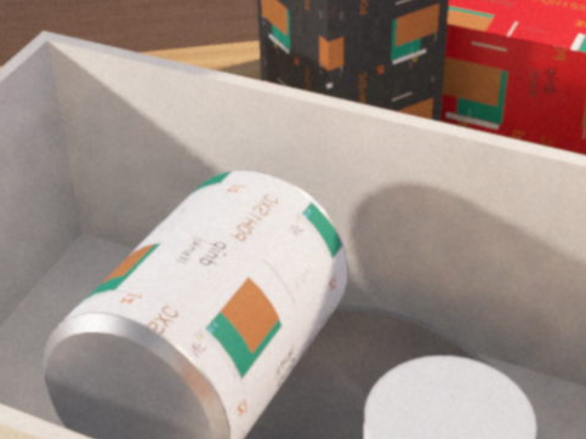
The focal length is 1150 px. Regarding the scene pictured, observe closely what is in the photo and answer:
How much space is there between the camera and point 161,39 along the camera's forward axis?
2.25 meters

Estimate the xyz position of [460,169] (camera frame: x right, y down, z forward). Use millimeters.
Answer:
(67, -20, 467)

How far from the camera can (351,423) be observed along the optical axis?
0.49m

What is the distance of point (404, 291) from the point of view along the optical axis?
0.52 meters

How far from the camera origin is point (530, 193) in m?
0.46

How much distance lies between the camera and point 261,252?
414 mm

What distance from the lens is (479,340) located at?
52.2 centimetres

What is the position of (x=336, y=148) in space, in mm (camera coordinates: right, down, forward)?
(18, -30, 488)

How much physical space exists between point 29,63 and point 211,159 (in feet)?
0.30

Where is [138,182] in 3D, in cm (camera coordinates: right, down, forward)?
(-7.4, -1.8, 55.4)

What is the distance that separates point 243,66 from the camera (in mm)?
719

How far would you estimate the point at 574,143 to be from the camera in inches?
24.34

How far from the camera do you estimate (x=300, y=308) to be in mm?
419
